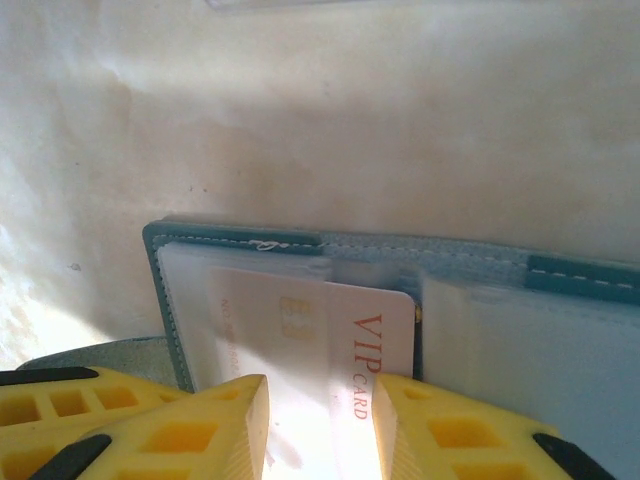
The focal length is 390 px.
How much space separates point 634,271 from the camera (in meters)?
0.07

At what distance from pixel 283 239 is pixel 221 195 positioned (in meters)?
0.02

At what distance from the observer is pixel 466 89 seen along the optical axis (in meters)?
0.07

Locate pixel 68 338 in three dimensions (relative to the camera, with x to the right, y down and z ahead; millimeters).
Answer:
(-108, 41, 168)

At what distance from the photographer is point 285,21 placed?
7.9 cm

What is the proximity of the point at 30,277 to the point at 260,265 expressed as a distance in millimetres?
129

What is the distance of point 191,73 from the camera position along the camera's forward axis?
0.09 meters

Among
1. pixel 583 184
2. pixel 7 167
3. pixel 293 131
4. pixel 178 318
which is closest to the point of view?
pixel 583 184

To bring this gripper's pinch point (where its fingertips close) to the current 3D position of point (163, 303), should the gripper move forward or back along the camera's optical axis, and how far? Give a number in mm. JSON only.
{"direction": "forward", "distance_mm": 24}

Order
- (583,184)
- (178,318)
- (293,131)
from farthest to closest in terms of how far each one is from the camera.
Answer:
(178,318) > (293,131) > (583,184)

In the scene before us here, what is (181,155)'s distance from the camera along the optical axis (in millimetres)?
103

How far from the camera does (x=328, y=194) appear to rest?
0.288ft

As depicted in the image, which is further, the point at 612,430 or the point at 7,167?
the point at 7,167

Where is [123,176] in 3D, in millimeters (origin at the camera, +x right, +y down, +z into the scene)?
(-58, -20, 116)

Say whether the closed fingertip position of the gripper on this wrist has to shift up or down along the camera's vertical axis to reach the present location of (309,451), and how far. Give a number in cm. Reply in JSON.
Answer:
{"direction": "down", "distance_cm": 2.3}

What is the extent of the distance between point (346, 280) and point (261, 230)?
26 millimetres

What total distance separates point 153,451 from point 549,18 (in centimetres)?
9.4

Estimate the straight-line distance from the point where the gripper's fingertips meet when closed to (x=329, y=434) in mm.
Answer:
18

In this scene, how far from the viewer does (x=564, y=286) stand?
70 mm

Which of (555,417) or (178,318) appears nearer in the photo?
(555,417)

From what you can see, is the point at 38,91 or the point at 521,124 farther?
the point at 38,91

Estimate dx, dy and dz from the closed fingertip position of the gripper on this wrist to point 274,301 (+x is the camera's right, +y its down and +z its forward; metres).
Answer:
(-0.012, -0.022, 0.002)

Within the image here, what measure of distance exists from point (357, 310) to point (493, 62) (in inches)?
2.11

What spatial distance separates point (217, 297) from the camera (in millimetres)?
104

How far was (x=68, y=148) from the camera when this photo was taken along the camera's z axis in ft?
0.40

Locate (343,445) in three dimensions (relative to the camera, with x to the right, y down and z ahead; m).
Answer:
(0.006, 0.053, 0.103)

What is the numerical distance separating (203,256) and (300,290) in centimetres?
2.9
